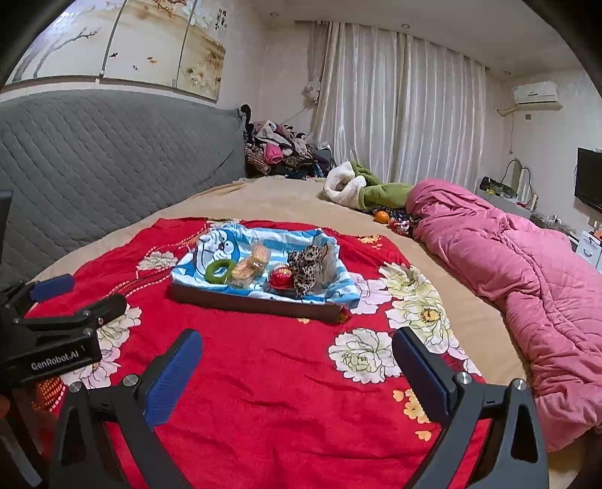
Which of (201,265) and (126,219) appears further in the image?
(126,219)

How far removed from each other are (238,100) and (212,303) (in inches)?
89.62

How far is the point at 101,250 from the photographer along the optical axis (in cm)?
49.8

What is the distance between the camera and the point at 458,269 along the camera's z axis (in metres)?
0.571

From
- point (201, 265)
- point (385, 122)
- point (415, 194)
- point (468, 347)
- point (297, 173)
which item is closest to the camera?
point (468, 347)

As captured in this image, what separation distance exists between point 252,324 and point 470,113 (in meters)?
3.397

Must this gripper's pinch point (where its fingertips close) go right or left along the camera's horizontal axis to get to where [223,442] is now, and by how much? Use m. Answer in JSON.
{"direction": "left", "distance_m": 0.076}

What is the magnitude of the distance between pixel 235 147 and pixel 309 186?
2.245ft

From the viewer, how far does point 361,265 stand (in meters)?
0.550

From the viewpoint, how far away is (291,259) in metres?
0.432

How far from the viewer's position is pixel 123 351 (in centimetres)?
24.9

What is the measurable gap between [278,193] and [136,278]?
37.82 inches

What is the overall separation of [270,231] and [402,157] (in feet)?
8.126

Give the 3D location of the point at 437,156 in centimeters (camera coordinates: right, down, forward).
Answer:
(171.2, -131.5, 225.2)

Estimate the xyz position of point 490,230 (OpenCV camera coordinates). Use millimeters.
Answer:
(651, -112, 581)

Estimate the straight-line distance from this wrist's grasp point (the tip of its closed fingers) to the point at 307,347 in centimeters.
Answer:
20.2

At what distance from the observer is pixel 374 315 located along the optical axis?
381 millimetres

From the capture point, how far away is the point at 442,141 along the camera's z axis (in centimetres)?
215.1

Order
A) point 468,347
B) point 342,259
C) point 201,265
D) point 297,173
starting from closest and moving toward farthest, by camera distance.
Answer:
point 468,347, point 201,265, point 342,259, point 297,173

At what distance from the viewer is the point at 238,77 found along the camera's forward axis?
1.682 metres

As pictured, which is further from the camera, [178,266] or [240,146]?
[240,146]

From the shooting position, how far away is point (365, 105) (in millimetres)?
2126

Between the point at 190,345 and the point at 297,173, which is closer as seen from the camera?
the point at 190,345

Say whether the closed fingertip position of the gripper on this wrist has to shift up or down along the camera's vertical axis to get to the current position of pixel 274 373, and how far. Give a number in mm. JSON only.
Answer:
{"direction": "down", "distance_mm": 101}

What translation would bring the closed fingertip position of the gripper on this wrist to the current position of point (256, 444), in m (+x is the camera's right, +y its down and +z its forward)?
(-0.043, 0.145, 0.046)

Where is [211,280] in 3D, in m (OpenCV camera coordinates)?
(-0.170, 0.035, 0.429)

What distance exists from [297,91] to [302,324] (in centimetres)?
289.2
